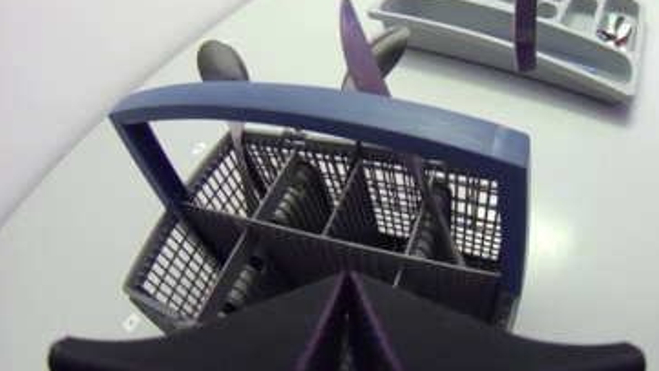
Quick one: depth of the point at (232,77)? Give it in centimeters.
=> From the lens, the point at (232,77) is about 29 centimeters away.
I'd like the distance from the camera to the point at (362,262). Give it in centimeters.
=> In camera coordinates, the point at (362,262) has a depth of 21 centimeters.
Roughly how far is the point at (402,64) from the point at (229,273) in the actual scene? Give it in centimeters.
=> The segment joining the point at (402,64) and the point at (229,273) has a length of 39 centimeters.
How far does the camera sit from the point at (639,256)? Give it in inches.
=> Looking through the camera, the point at (639,256) is about 11 inches away.
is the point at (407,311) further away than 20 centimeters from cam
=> no
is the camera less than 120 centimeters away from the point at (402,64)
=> yes
